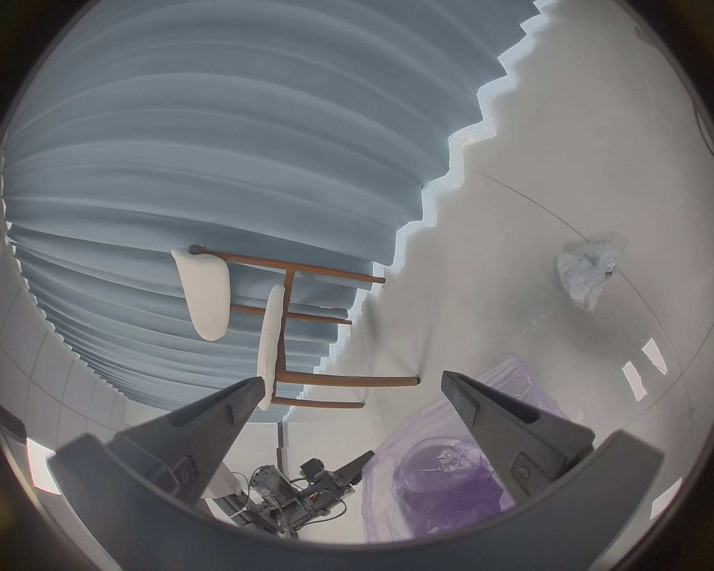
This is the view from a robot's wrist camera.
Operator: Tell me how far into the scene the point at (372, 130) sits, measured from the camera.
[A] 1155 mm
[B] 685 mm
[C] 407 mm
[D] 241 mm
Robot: C
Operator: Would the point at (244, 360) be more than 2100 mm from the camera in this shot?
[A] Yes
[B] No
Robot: B
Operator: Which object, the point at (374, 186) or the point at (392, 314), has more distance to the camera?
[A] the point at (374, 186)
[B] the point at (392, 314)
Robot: B
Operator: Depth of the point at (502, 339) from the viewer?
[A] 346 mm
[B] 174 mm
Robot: A
